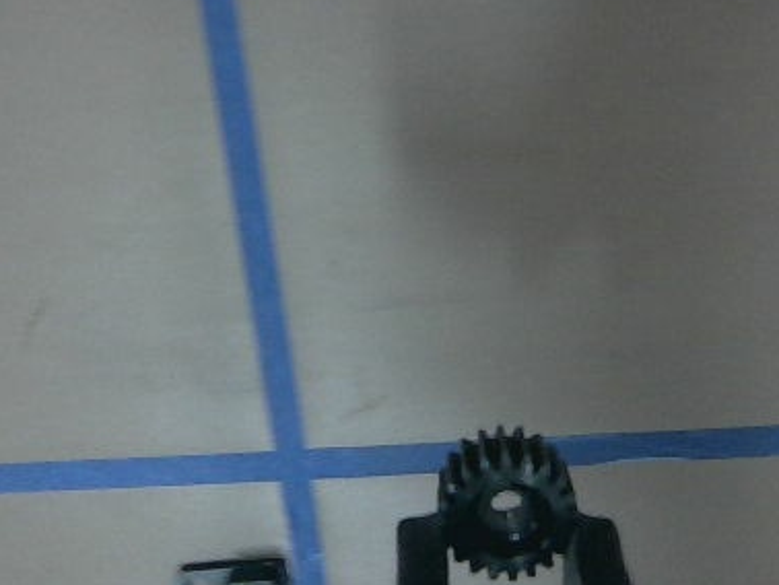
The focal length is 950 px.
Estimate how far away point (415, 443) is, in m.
0.280
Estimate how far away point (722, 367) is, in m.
0.274
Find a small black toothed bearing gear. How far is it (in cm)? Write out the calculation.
Pixel: (503, 487)
Opposite edges: (490, 435), (524, 571)
Span in pixels = √((524 - 490)² + (571 - 435)²) = 140 px
Actual span ≈ 2.3 cm
Distance from the camera = focal length × actual span / span in pixels = 950 × 2.3 / 140 = 15.6 cm
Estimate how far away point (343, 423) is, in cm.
27.9
